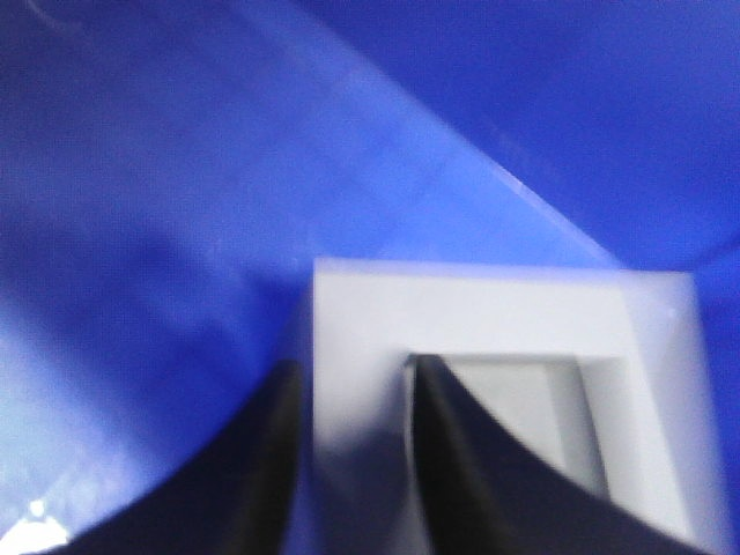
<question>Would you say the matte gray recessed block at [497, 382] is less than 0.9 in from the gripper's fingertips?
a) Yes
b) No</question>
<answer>b)</answer>
